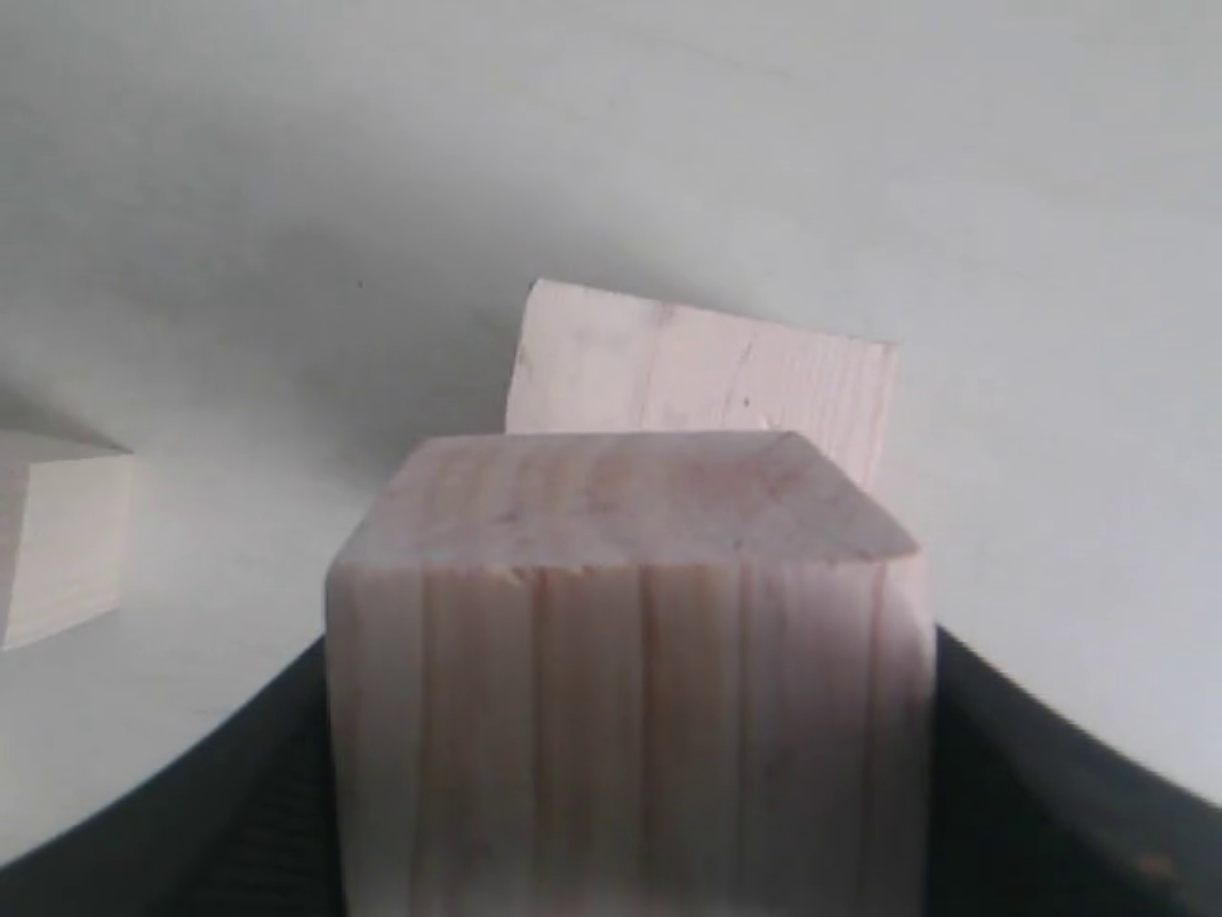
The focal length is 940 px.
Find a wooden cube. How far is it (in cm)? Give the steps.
Pixel: (631, 660)
Edges: (329, 674), (932, 674)
Span in pixels = 932 - 329 = 603 px
Physical span ≈ 5.8 cm
Depth = focal length × physical span / span in pixels = 940 × 5.8 / 603 = 9.0 cm
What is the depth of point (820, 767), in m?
0.09
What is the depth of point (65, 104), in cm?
28.0
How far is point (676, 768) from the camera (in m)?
0.08
